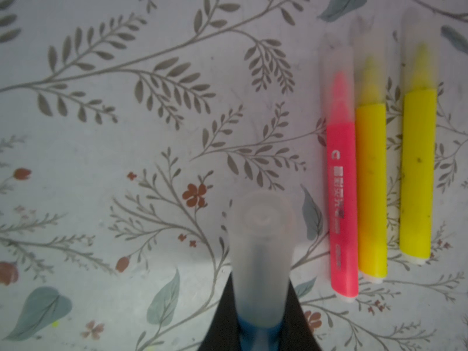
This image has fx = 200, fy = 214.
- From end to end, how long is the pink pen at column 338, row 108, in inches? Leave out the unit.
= 5.3
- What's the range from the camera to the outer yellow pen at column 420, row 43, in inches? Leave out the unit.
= 4.7
